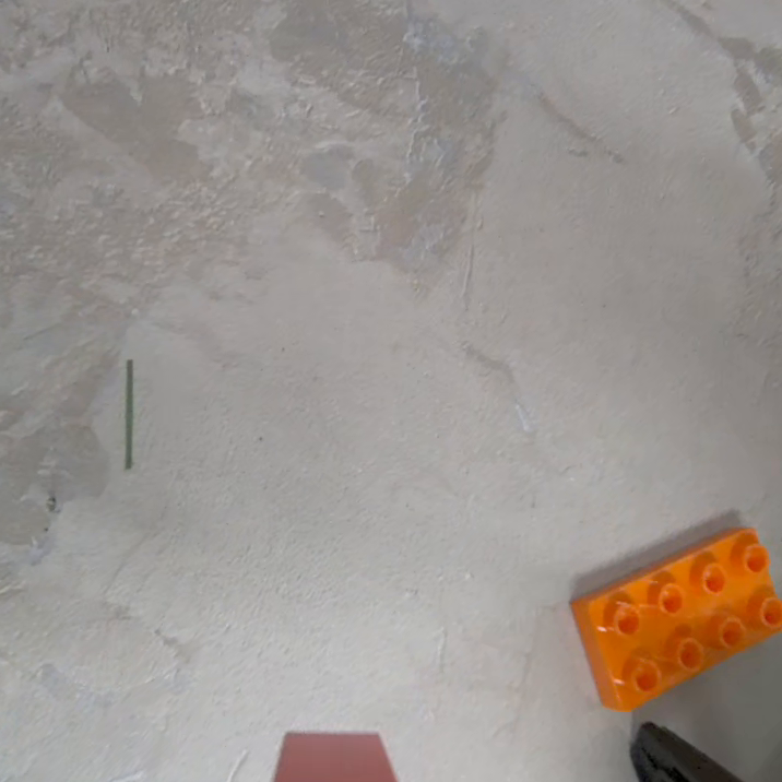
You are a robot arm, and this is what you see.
To grasp the orange brick near (695, 608), the gripper must open about 3.3 centimeters.
The camera depth at the orange brick near (695, 608) is 22.4 centimeters.
